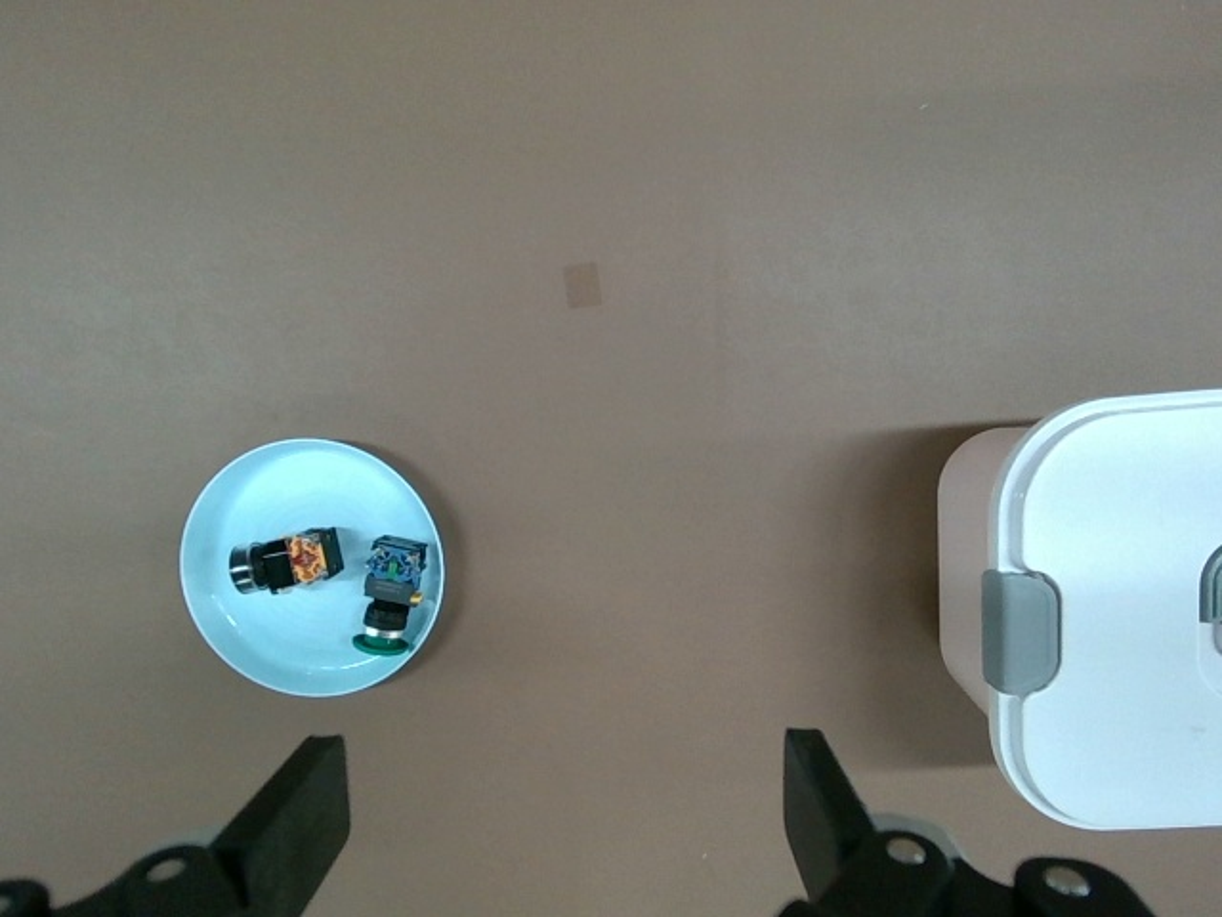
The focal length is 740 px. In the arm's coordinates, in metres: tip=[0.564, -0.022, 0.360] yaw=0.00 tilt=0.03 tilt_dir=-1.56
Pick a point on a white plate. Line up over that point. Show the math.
White plate: pixel (287, 640)
Spot straight below the gripper: (603, 495)
Offset right in the picture: about -0.234 m
Offset up in the picture: about -0.103 m
Picture right, in the arm's axes = (cos(yaw), sin(yaw)) = (cos(0.00), sin(0.00)) = (1.000, 0.000)
Picture up, in the arm's axes = (-sin(yaw), cos(yaw)) = (0.000, 1.000)
Move = offset right * picture right + offset up * picture up = -0.234 * (1.000, 0.000) + (-0.103) * (0.000, 1.000) = (-0.234, -0.103) m
Target = tip + move = (0.564, -0.022) + (-0.234, -0.103) = (0.330, -0.125) m
Length of the move = sqrt((-0.234)^2 + (-0.103)^2) = 0.256 m
Already lined up (within 0.02 m)? 0.256 >= 0.02, so no
